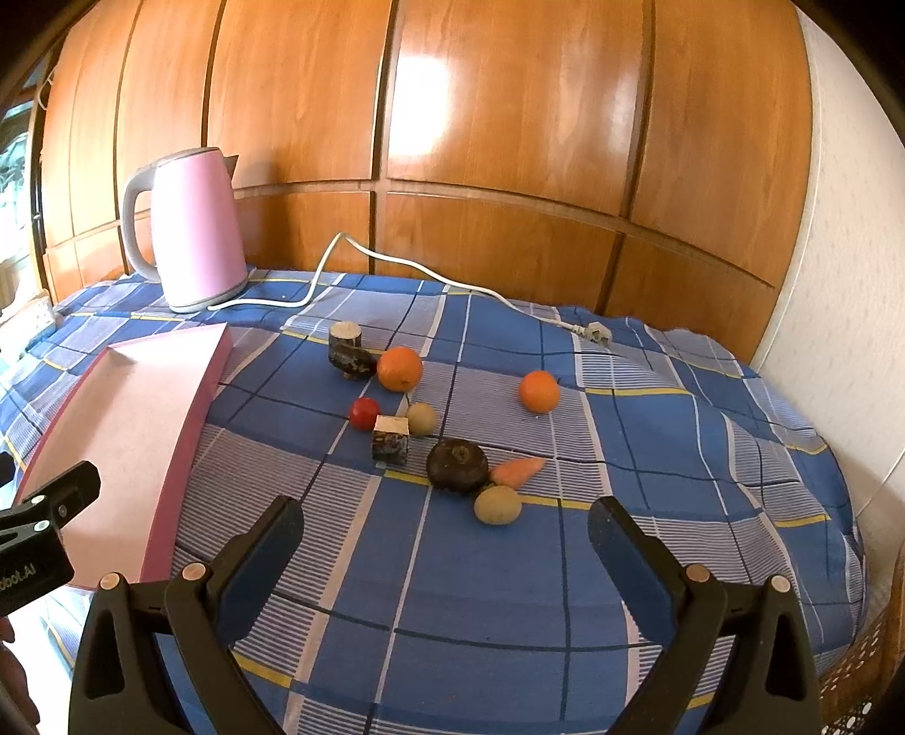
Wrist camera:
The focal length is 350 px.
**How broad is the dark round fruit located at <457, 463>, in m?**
Approx. 0.042 m.

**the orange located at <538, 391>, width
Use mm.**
Approx. 35 mm.

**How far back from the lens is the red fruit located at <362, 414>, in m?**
Approx. 0.261 m.

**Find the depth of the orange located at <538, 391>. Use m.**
Approx. 0.295 m.

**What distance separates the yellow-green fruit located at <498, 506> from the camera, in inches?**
Approx. 8.0 in.

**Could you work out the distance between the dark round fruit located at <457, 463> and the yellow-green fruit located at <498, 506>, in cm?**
Approx. 4.0 cm.

